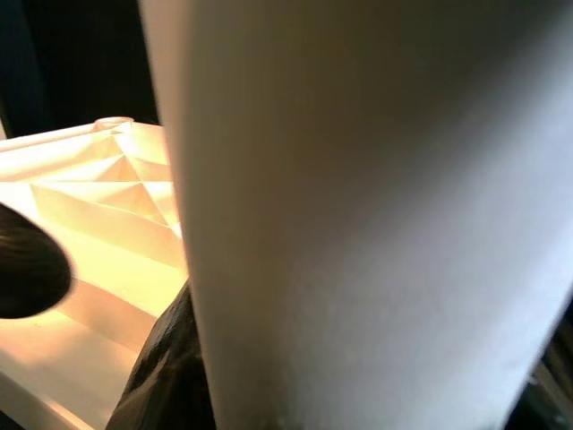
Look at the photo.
* **camera-to-held leg seen at <359, 216> distance:** 50 mm.
* **d(the spot at pixel <313, 282>, the spot at pixel <368, 283>):** 8 mm.
* **the spot at pixel <213, 68> farther than the spot at pixel <412, 21> by:** 27 mm.
* **camera depth of the spot at pixel <313, 282>:** 52 mm.
* **d(the spot at pixel <412, 21>, the held leg seen at <359, 216>):** 25 mm.
* **3D distance between the spot at pixel <334, 47> and the spot at pixel <219, 213>:** 27 mm.
* **the spot at pixel <219, 213> observed depth:** 53 mm.
